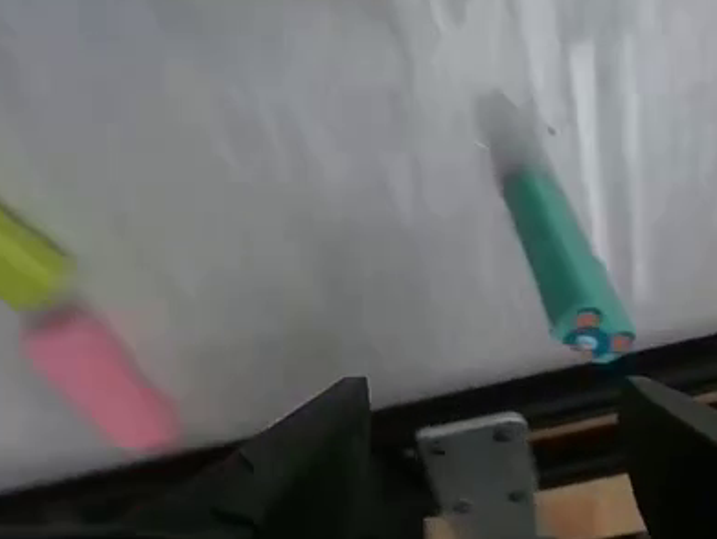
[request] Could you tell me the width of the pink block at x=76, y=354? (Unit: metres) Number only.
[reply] 0.030
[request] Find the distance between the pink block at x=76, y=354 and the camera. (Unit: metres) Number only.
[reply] 0.236
